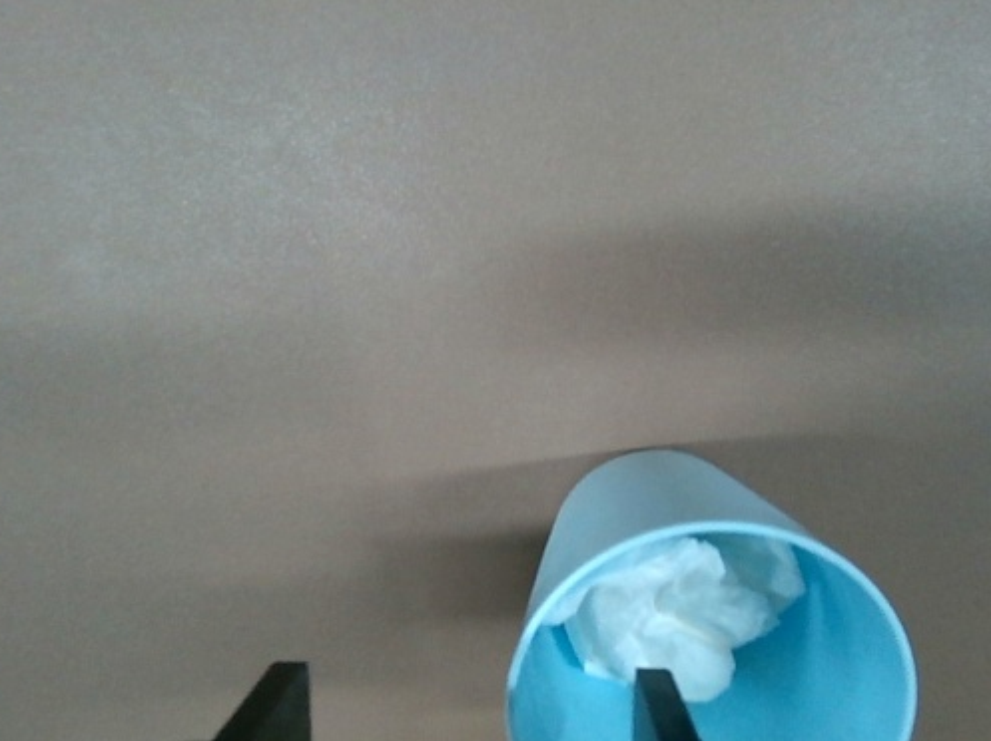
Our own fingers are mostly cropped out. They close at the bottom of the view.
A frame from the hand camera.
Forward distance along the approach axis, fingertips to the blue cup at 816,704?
0.8 centimetres in the pointing direction.
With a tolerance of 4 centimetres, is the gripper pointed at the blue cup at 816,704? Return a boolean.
false
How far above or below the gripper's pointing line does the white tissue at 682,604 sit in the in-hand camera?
Jog 2.0 centimetres up.
